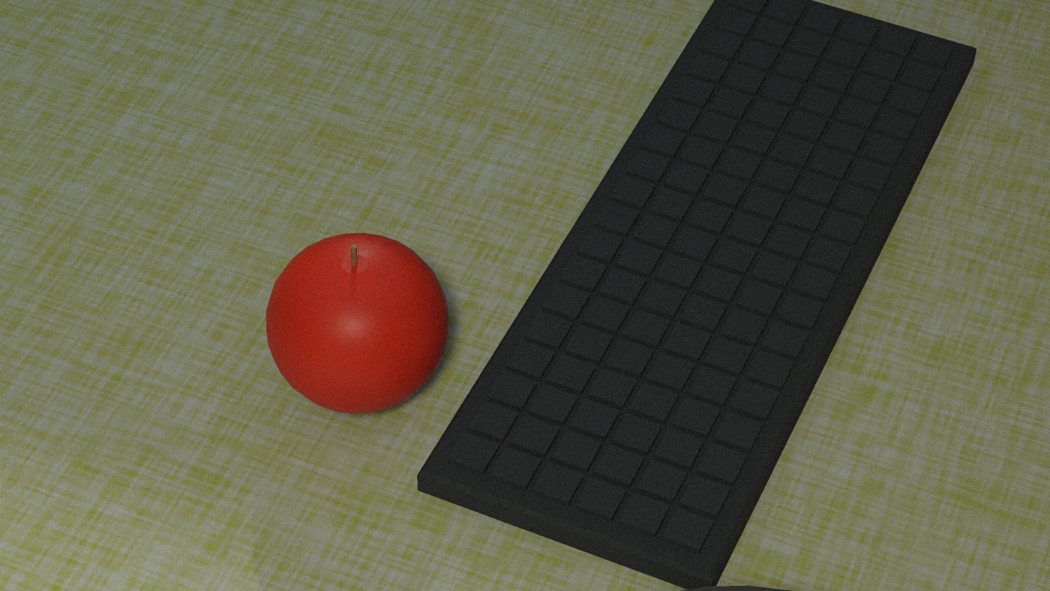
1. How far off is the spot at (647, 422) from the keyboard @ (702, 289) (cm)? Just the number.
8.2
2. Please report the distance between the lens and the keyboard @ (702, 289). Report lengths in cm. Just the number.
105.4
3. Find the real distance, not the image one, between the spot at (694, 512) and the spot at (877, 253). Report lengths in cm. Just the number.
17.9
